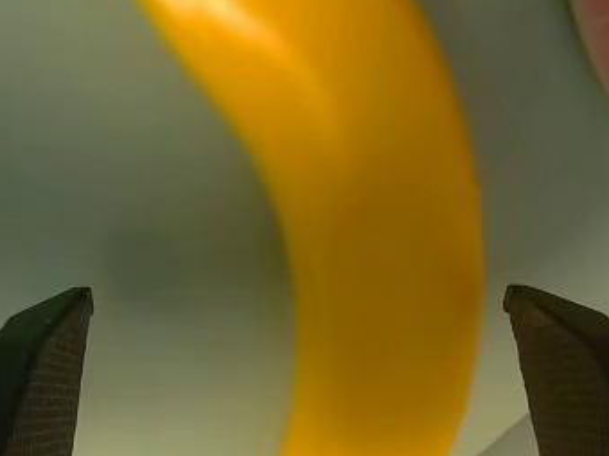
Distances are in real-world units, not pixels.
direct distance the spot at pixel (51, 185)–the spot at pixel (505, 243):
100 mm
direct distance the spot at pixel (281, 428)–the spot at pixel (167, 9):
95 mm
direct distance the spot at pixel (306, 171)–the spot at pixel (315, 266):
20 mm
